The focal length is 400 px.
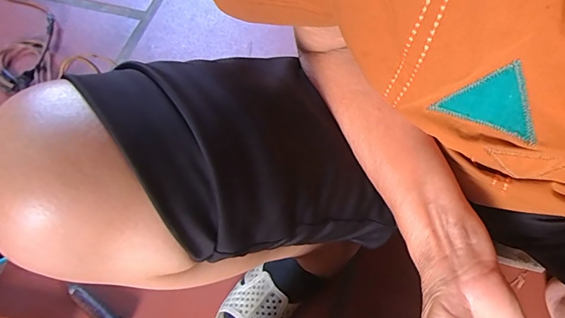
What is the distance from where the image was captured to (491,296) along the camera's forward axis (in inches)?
9.97

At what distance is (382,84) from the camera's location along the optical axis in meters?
0.273

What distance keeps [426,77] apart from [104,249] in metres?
0.205

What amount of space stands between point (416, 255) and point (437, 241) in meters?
0.020

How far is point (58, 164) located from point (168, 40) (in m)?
0.688

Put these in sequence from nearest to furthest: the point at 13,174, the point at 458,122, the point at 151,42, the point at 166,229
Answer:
the point at 13,174 → the point at 166,229 → the point at 458,122 → the point at 151,42

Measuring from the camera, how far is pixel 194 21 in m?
0.852

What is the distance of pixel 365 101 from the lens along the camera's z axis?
1.008ft

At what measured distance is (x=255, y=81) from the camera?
0.284m

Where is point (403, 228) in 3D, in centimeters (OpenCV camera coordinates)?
(9.3, 5.3, 29.3)

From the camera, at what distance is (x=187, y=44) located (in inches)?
32.47

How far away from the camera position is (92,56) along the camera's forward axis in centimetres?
75.4

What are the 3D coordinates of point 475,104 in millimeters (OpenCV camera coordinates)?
(127, -36, 255)

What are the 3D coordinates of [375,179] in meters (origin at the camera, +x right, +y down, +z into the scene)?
(0.074, 0.017, 0.312)

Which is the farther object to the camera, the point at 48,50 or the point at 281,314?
the point at 48,50

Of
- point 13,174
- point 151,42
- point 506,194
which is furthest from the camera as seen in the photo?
point 151,42

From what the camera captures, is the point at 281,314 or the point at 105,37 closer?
the point at 281,314

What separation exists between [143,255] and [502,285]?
0.231m

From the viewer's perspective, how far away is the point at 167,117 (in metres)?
0.223

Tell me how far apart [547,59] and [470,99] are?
0.048 m

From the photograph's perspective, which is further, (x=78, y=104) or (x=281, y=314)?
(x=281, y=314)

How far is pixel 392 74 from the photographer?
0.260 metres

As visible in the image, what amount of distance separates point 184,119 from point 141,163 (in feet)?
0.110
